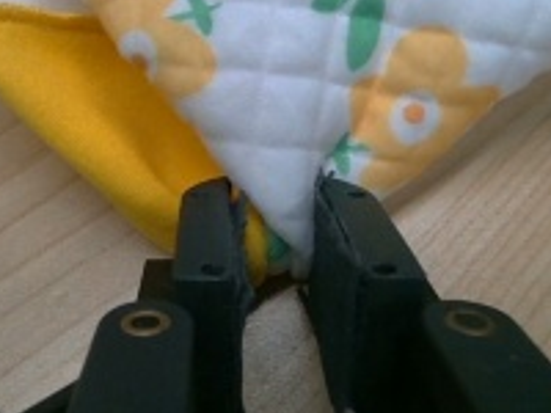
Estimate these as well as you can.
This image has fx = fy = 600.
Measured point to point, the surface at (428,306) and the orange cuff near (84,100) are 59 mm apart.
The distance between the lens and the surface at (78,235) is 114 mm.
Of the orange cuff near (84,100) and the surface at (172,373), the one farther from the camera is the orange cuff near (84,100).
From the camera, the surface at (296,276) is more distant than the surface at (428,306) by 23 mm.
The range from the camera to the surface at (254,362) is 107 mm.
The direct distance between the surface at (78,235) and the surface at (296,276) works out to 45 mm.
The camera's distance to the surface at (409,293) comes out to 74 mm.
